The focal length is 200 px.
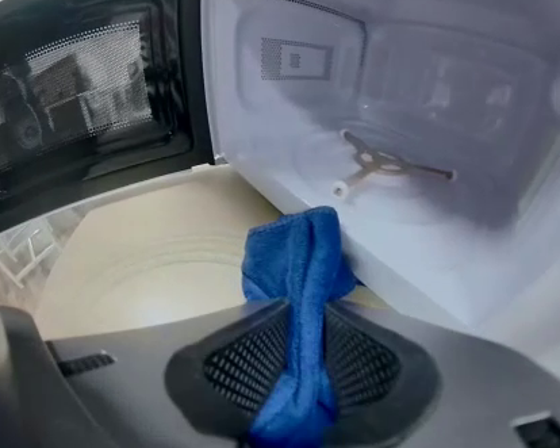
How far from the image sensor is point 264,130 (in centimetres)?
24.9

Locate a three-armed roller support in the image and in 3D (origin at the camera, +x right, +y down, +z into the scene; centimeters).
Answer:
[390, 165], at (12.3, -6.4, 20.3)

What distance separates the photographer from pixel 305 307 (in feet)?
0.35

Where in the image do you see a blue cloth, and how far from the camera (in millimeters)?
[299,298], 108 millimeters

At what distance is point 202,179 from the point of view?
255mm

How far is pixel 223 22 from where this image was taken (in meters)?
0.15

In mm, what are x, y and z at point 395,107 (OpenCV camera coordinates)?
(190, -192, 273)

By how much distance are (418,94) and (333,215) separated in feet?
0.94

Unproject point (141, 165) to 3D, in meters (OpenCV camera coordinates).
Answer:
(-0.166, -0.064, 0.216)

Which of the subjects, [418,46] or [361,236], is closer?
[361,236]

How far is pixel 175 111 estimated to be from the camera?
0.653 feet

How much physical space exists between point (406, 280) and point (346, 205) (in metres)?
0.07

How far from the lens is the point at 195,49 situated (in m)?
0.16

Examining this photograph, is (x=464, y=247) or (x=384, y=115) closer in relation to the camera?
(x=464, y=247)

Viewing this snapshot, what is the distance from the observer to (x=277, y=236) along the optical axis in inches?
5.01

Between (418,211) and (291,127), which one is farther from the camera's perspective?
(291,127)

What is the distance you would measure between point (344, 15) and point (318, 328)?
1.221ft

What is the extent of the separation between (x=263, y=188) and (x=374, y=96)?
0.28 metres

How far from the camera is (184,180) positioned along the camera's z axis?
25.2cm
